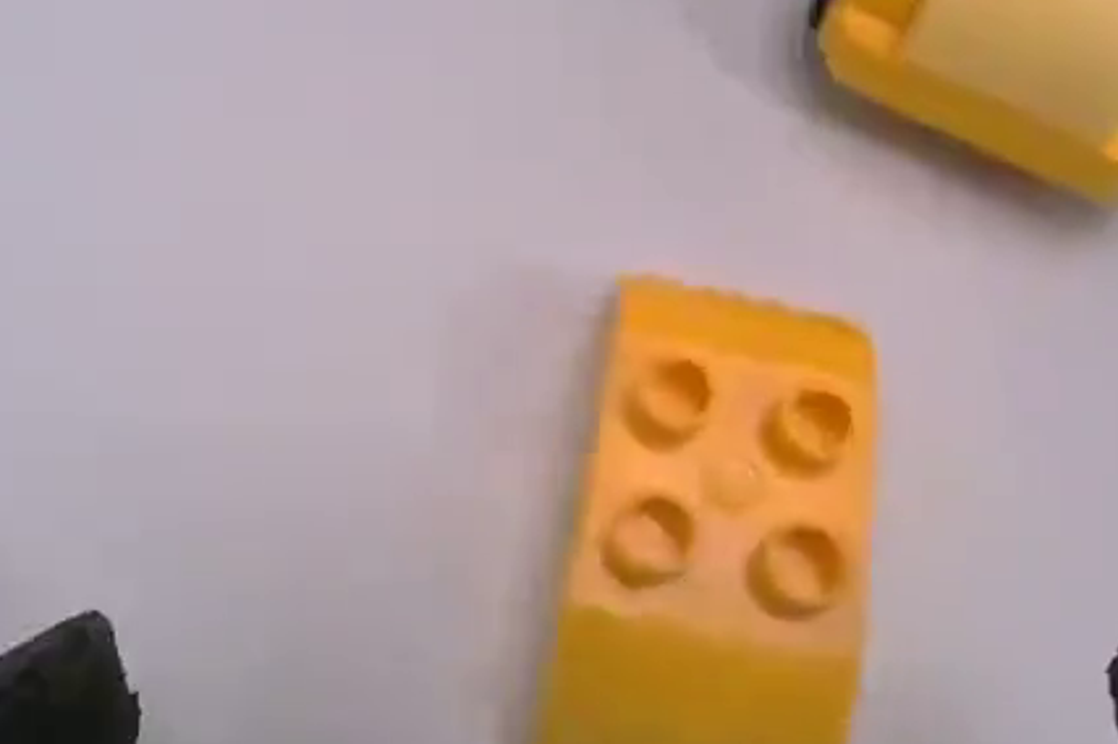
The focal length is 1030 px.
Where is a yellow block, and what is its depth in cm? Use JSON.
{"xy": [700, 671], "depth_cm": 10.6}
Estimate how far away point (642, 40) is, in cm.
16.8
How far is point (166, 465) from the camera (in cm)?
12.6
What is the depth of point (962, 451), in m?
0.142
